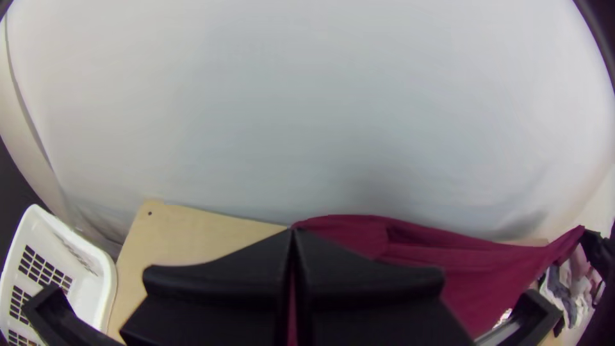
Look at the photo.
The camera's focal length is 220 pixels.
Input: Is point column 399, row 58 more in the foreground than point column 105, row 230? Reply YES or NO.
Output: YES
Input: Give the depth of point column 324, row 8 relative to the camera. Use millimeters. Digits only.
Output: 132
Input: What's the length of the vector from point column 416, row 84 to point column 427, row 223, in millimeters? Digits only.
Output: 272
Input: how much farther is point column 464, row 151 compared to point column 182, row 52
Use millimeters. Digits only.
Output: 68
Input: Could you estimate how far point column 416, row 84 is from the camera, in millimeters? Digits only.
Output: 173
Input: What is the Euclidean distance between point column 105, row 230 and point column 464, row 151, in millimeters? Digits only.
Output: 773
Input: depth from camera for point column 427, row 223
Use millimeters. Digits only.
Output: 341
